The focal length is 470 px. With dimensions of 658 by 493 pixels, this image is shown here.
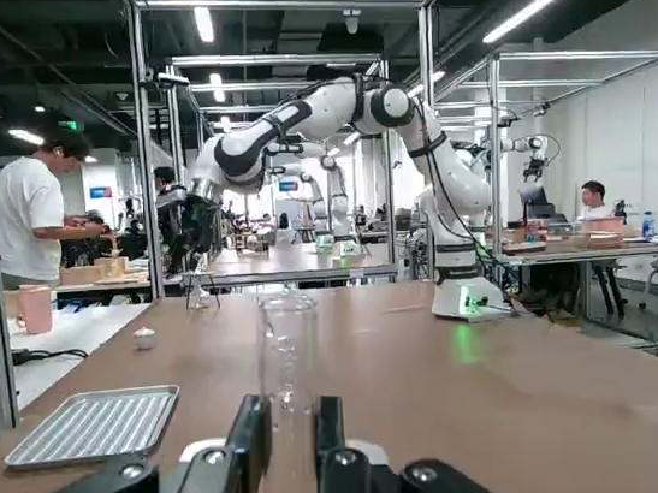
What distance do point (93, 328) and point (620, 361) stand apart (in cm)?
141.6

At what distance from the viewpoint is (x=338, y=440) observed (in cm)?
11.8

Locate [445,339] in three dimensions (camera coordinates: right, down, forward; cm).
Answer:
(27.5, 22.1, 109.8)

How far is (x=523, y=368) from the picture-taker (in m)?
0.878

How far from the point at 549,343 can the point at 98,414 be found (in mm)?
920

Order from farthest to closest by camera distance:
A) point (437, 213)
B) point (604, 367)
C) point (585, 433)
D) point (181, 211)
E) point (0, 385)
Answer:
point (437, 213), point (181, 211), point (604, 367), point (0, 385), point (585, 433)

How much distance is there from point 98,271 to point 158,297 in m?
0.824

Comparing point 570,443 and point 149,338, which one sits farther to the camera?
point 149,338

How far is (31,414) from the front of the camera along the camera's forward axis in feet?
2.515

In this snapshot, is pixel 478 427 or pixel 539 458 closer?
pixel 539 458

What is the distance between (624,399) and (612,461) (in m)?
0.206

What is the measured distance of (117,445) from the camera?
63.5 centimetres

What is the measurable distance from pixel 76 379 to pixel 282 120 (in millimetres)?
703

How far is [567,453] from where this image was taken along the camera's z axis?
57.1cm

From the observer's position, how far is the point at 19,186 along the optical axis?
227.3 cm

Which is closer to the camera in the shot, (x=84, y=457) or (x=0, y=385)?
(x=84, y=457)

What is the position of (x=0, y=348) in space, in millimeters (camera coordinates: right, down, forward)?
(-504, 156, 693)

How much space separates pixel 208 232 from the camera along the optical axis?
3.825ft

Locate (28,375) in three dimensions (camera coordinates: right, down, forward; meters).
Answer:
(-0.672, 0.289, 1.007)

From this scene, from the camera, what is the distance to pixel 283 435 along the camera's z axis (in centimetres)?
14.2

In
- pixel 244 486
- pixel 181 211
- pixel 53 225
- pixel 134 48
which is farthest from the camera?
pixel 53 225

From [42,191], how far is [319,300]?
1.579 meters

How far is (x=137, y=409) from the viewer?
76.1cm
